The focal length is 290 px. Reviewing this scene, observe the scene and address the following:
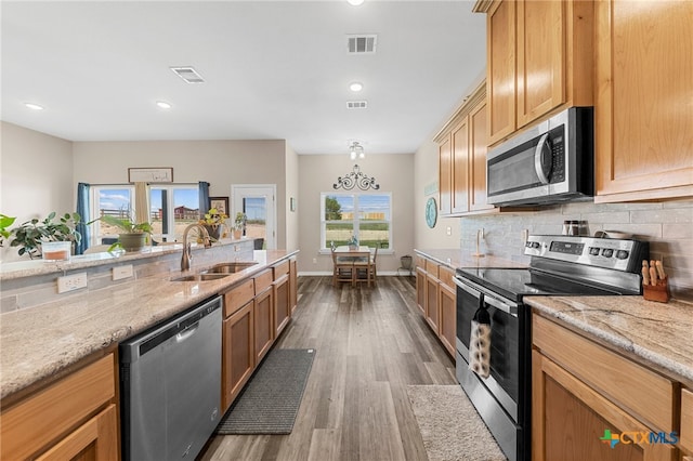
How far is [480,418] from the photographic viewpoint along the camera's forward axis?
1859mm

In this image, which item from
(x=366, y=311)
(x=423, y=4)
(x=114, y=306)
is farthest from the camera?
(x=366, y=311)

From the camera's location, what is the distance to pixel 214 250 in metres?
2.96

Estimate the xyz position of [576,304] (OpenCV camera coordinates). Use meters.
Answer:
(0.92, 0.30, 1.17)

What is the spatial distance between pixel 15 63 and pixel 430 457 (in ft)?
16.7

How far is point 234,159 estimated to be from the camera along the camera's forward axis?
580 cm

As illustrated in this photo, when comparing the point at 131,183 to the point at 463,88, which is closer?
the point at 463,88

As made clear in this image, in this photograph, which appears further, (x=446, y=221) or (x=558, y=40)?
(x=446, y=221)

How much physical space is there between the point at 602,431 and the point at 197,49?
3731 millimetres

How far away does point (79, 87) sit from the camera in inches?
140

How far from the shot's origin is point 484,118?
7.67 feet

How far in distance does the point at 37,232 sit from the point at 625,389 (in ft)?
17.5

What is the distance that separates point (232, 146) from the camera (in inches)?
228

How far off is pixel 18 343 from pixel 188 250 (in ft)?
4.93

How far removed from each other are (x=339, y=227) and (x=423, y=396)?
202 inches

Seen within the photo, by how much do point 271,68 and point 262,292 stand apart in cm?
235

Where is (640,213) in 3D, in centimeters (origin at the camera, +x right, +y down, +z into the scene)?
(143, -8, 142)

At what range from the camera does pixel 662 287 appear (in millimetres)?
1175

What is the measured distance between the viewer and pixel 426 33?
2.53 meters

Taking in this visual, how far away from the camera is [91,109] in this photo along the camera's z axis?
428 cm

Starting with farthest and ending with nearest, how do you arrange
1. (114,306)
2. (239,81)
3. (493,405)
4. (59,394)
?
(239,81) → (493,405) → (114,306) → (59,394)

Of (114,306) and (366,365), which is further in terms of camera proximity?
(366,365)

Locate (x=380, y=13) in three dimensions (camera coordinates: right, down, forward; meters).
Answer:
(0.27, -1.72, 2.30)
